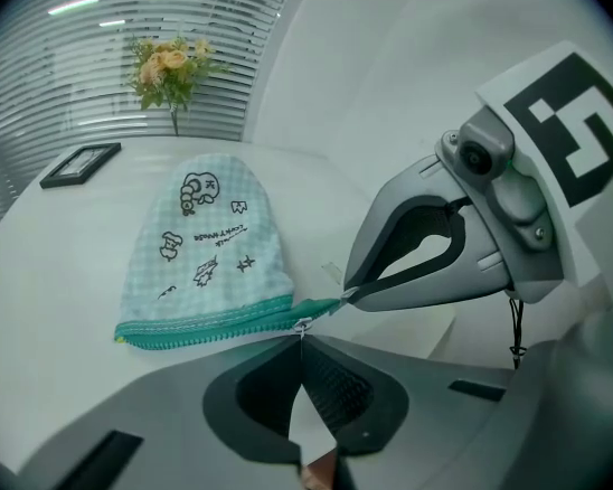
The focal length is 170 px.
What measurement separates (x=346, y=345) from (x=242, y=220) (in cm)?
13.6

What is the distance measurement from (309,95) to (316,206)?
38.9 centimetres

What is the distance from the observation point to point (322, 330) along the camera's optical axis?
0.144 metres

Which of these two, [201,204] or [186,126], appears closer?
[201,204]

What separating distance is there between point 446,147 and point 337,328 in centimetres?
16.4

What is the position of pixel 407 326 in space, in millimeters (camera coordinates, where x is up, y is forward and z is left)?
(-104, 184, -131)

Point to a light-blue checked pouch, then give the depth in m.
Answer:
[207, 239], 0.134 m

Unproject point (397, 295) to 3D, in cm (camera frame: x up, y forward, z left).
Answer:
(-3.0, 9.0, -5.4)

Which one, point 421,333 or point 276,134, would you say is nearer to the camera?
point 421,333

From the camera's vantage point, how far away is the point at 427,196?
0.083 metres

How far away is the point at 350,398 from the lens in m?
0.058

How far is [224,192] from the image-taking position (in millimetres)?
154

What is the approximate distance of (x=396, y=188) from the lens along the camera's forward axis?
98 mm

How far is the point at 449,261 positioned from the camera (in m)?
0.075

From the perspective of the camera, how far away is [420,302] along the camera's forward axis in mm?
81

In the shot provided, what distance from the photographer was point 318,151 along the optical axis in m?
0.556

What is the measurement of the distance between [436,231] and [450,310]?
25.9cm

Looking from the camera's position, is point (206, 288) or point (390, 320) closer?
point (206, 288)
